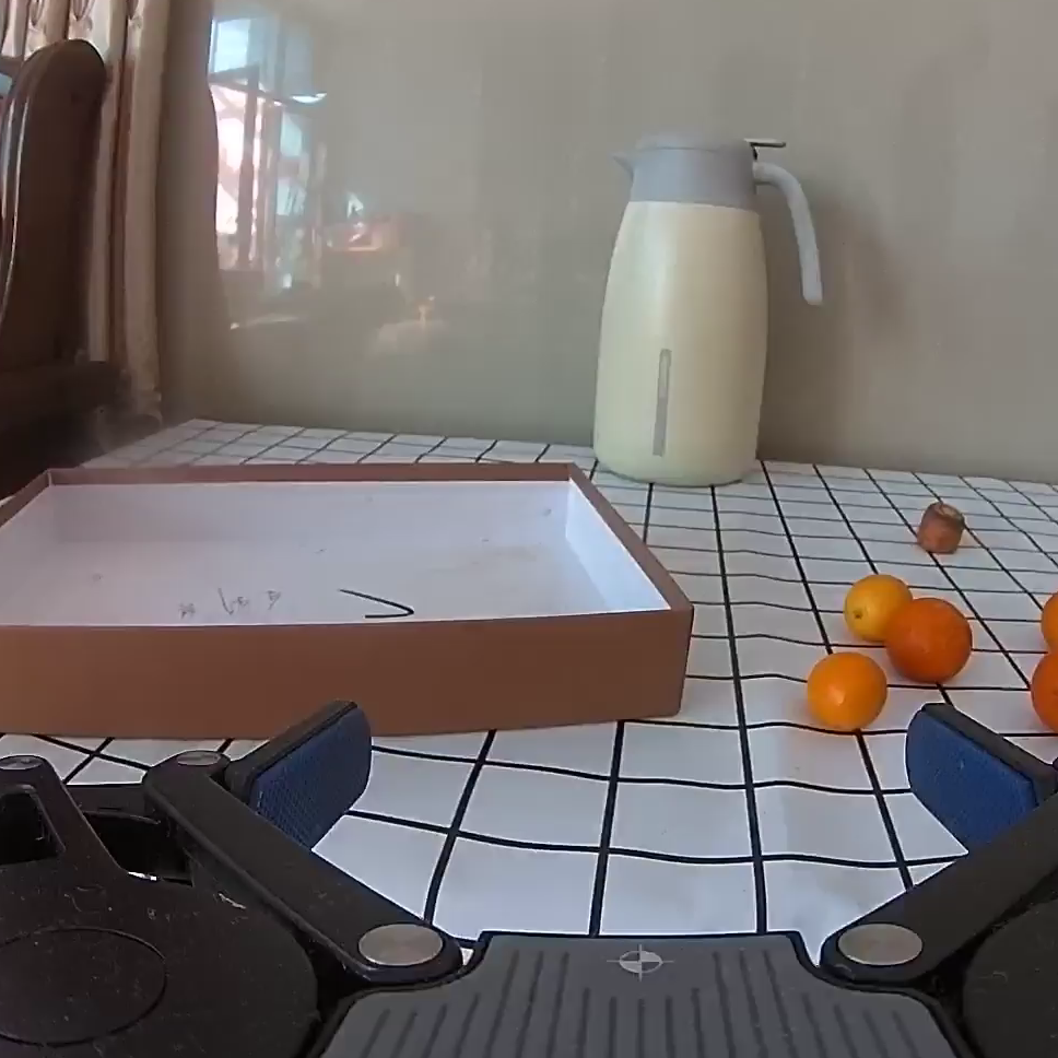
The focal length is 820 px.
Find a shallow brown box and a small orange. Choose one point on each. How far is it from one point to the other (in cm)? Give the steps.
Shallow brown box: pixel (164, 603), depth ≈ 35.5 cm
Small orange: pixel (845, 686), depth ≈ 30.3 cm
Gap across the image ≈ 31.5 cm
Depth gap = 35.5 − 30.3 = 5.2 cm
Total distance = √(gap across the image² + depth gap²) = √(31.5² + 5.2²) = 31.9 cm
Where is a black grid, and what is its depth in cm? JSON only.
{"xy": [729, 815], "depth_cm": 25.6}
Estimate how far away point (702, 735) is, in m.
0.30
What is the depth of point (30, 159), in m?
0.54
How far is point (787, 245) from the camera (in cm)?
69.4
